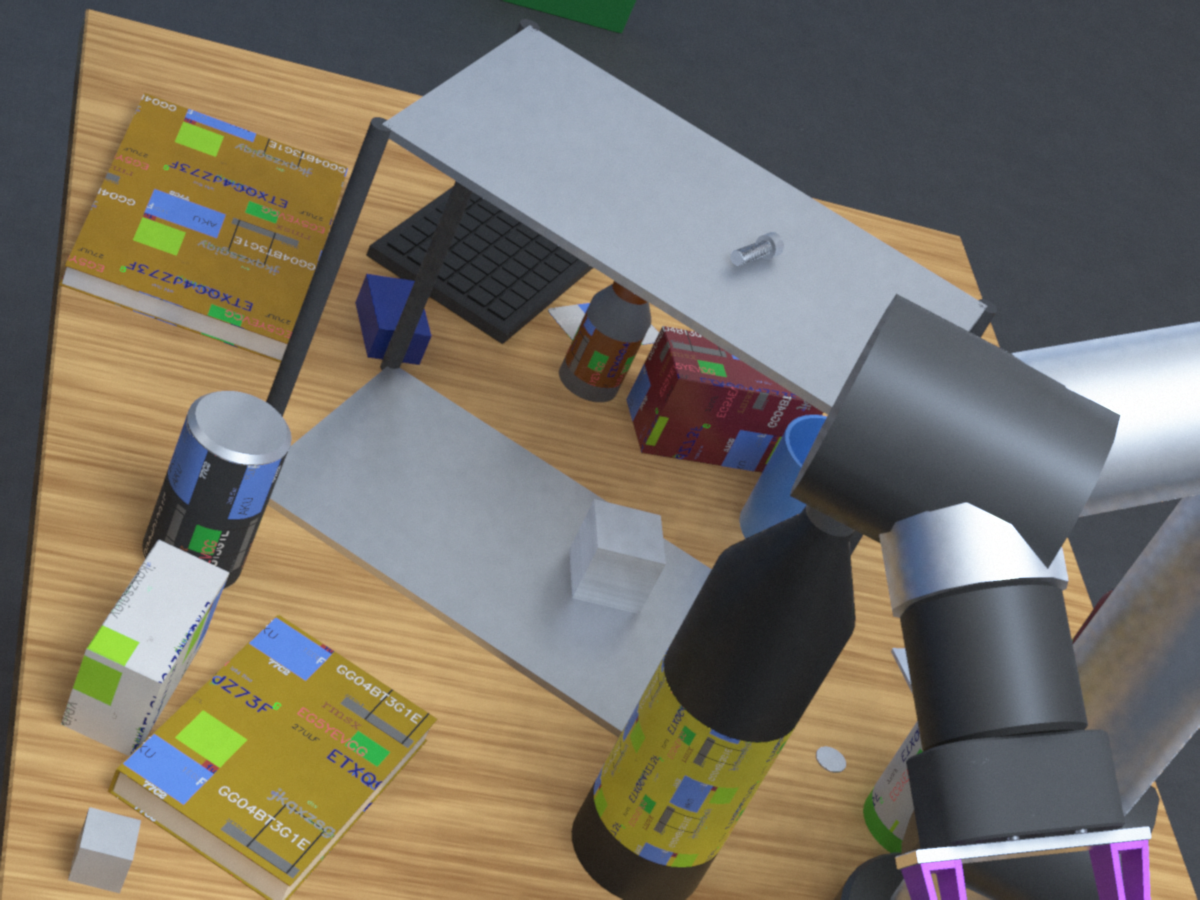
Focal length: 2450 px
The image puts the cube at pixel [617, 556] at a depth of 5.4 feet.
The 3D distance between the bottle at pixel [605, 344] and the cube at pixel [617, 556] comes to 0.8 feet.
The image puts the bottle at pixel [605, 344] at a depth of 6.0 feet.
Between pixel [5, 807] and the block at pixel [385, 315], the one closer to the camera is pixel [5, 807].
